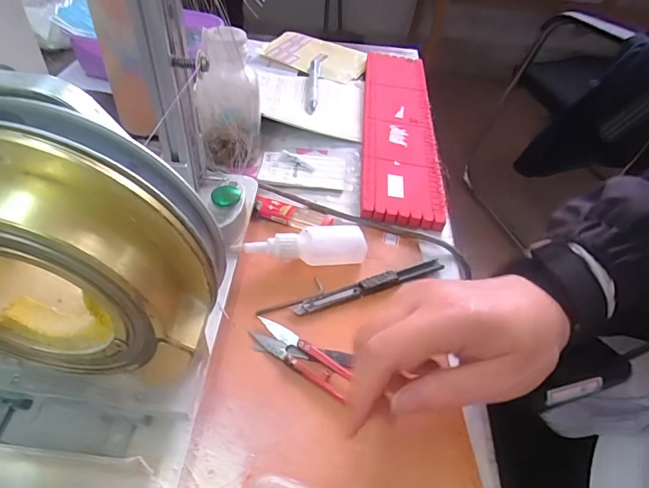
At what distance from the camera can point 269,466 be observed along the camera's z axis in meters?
0.260

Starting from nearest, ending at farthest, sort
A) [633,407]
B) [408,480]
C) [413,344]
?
1. [413,344]
2. [408,480]
3. [633,407]

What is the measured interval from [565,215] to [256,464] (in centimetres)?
26.7

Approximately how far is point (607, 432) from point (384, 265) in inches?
8.35

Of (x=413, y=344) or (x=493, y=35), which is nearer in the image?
(x=413, y=344)

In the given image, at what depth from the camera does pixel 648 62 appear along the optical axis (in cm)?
88.7

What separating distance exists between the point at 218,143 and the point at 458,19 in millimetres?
1497

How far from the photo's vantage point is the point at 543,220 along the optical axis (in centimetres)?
180.2

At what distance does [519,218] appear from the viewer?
1.803 metres

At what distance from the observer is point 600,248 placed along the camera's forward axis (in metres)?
0.272

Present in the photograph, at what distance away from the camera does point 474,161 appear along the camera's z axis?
5.873ft

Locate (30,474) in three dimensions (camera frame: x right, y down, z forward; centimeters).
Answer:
(-15.8, 12.3, 22.7)

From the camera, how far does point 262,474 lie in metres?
0.257

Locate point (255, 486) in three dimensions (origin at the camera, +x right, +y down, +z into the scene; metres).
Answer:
(-0.040, 0.140, 0.252)

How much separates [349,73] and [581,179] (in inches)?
58.11

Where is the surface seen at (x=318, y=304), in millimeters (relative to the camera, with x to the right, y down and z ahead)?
(-5, 47, 340)

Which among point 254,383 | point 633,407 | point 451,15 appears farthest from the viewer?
point 451,15

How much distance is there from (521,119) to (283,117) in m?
1.403

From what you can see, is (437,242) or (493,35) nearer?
(437,242)

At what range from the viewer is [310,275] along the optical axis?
1.193ft

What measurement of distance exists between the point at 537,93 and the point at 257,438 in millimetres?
1200

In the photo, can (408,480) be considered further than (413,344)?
Yes

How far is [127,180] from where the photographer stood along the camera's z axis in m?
0.137
